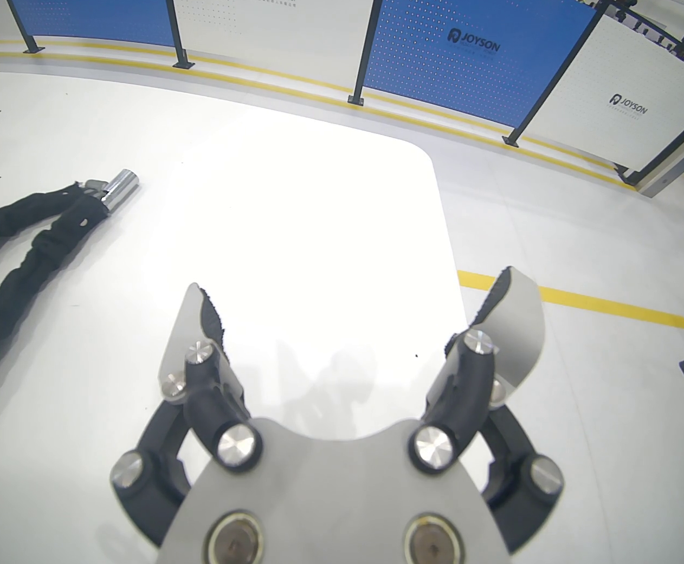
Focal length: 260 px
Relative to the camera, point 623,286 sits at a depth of 1494mm.
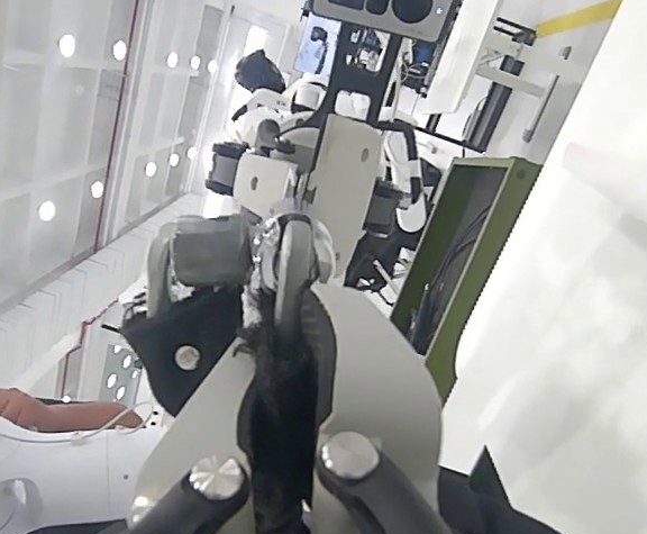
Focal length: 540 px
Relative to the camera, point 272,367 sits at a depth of 113mm.
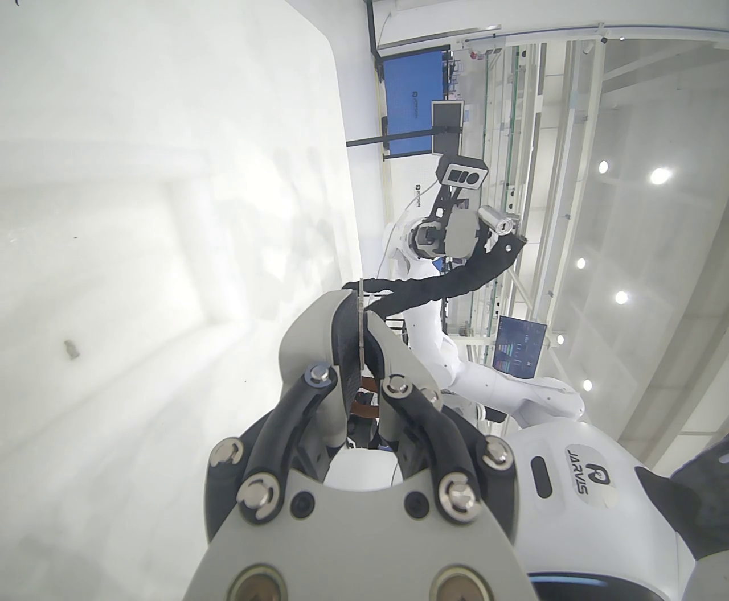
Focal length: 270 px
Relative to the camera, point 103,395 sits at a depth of 168mm.
